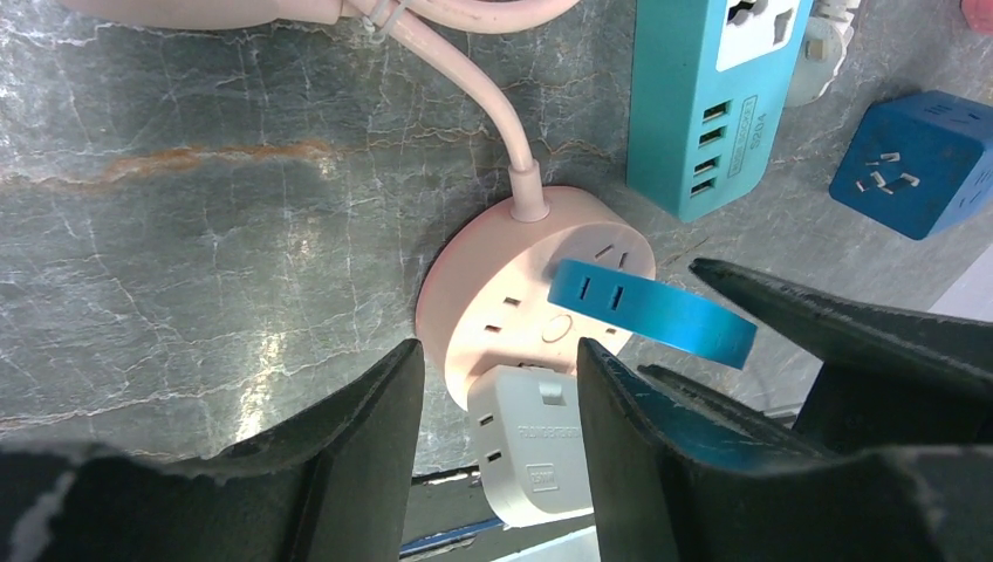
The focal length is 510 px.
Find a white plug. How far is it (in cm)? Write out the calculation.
Location: (522, 397)
Endpoints: (518, 366), (538, 523)
Apparent size = sqrt((538 - 518)^2 + (523 - 366)^2) = 158 px
Physical size: about 5.4 cm
Distance = focal length * physical size / apparent size = 510 * 5.4 / 158 = 17.4 cm
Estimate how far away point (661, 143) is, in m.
0.19
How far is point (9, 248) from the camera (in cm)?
12.2
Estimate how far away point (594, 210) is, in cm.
18.4
